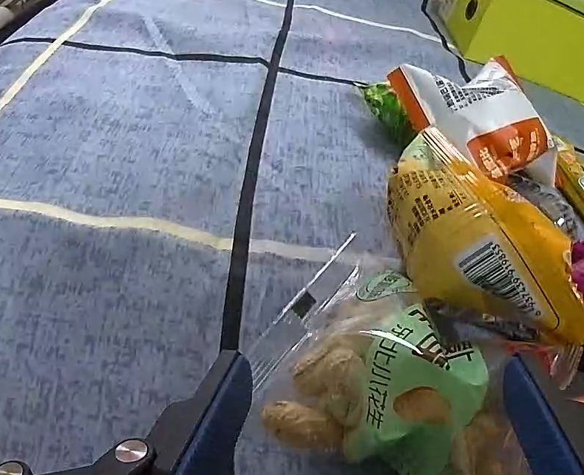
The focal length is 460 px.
Need the camera-distance difference: the spot at pixel 309,251 minus the blue tablecloth at pixel 81,264. (Unit: cm)
2.7 centimetres
which one closer to camera, the spot at pixel 196,216 or the spot at pixel 92,431?
A) the spot at pixel 196,216
B) the spot at pixel 92,431
B
In this picture, how far from the camera is the spot at pixel 413,292?
A) 13.8 centimetres
B) 6.8 centimetres
A
